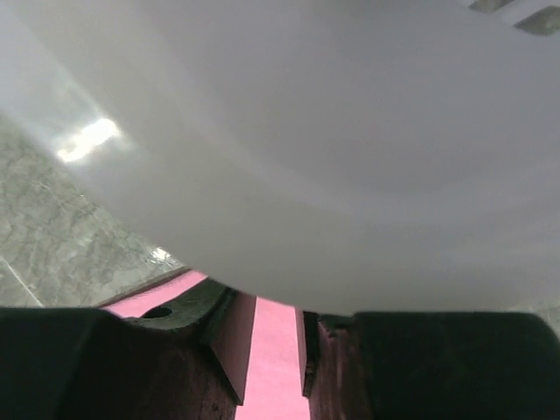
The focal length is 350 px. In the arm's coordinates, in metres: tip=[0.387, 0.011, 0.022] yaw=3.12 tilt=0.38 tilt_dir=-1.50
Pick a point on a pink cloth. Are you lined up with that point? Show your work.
Pink cloth: at (273, 395)
Spot straight below the gripper: (276, 237)
Offset right in the image: about -0.004 m
Offset up in the image: about -0.123 m
Image right, in the arm's axes = (cos(yaw), sin(yaw)) = (cos(3.12), sin(3.12)) = (-1.000, 0.022)
Image up, in the arm's axes = (-sin(yaw), cos(yaw)) = (-0.022, -1.000)
Move = offset right * image right + offset up * image up = -0.004 * (-1.000, 0.022) + (-0.123) * (-0.022, -1.000) = (0.007, 0.123) m
Goal = tip + move = (0.387, 0.011) + (0.007, 0.123) = (0.394, 0.134) m
Distance to move = sqrt(0.007^2 + 0.123^2) = 0.123 m
Lined up (within 0.02 m)? 0.123 >= 0.02, so no
